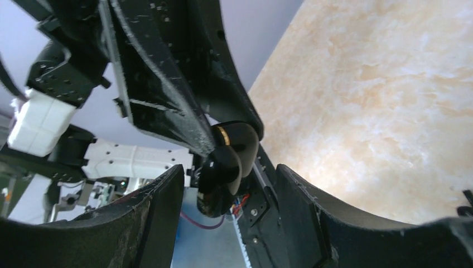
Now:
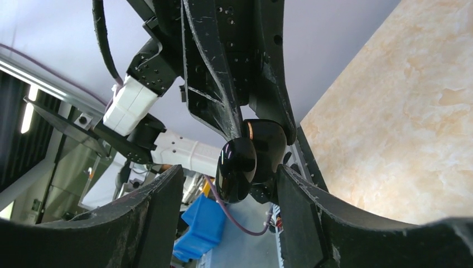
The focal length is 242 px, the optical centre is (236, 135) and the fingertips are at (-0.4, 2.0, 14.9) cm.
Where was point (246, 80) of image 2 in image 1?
[190, 82]
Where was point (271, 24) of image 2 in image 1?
[212, 19]
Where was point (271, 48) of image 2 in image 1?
[217, 44]
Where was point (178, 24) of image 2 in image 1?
[92, 25]
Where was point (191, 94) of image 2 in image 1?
[133, 107]
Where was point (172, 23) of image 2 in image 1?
[78, 24]
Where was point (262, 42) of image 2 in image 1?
[207, 39]
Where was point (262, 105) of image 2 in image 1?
[218, 105]
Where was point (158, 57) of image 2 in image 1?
[67, 65]
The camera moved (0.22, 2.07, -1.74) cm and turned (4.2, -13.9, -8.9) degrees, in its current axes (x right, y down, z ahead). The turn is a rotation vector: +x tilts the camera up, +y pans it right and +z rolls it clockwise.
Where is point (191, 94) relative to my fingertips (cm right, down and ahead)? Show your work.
Same point in image 1: (133, 107)
Lens distortion: small
Corrected for the turn = (133, 107) rotated by (-4.2, 13.9, 8.9) degrees = (201, 116)
Disparity in y = 116 - 94 = 22 px
Pixels from centre = 116 - 135 = -19 px
Depth = (focal length · move down - pixels from centre · move ahead) / disparity = (242 · 2.07 - (-19) · (-1.74)) / 22 = (500.94 - 33.06) / 22 = 467.88 / 22 = 21.3 cm
Right of the camera = (x - centre x) · depth / focal length = (191 - 236) · 21.3 / 242 = -4.0 cm
Down from the camera = (y - centre y) · depth / focal length = (94 - 135) · 21.3 / 242 = -3.6 cm
Offset = (right, down, depth) - fingertips = (-4.0, -3.6, 21.3) - (-0.4, 2.0, 14.9) = (-3.6, -5.6, 6.4) cm
Between the fingers? no
